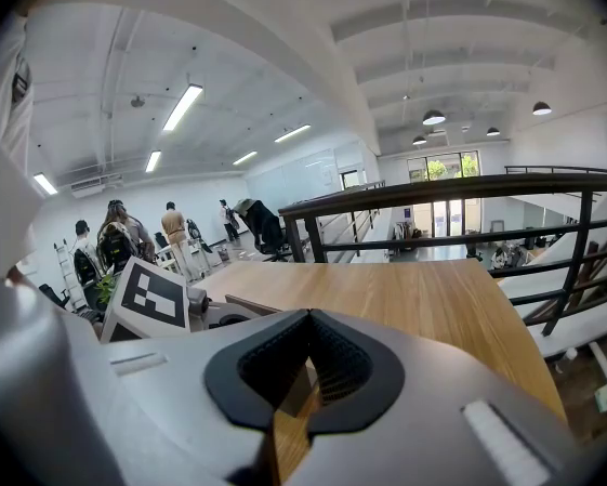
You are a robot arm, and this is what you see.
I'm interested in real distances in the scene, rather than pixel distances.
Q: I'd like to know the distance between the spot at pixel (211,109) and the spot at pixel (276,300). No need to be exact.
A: Somewhere around 4.5 m.
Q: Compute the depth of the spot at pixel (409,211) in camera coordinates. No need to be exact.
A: It's roughly 6.2 m from the lens.
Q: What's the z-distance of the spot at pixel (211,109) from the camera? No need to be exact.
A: Estimated at 2.8 m.
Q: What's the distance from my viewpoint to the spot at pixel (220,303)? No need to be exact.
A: Somewhere near 0.2 m.
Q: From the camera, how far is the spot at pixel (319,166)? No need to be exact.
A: That's 4.9 m.
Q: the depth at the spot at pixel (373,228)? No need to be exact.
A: 2.9 m, roughly.
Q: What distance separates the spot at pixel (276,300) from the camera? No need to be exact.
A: Close to 0.5 m.
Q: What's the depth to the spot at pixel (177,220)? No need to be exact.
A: I'd estimate 2.6 m.
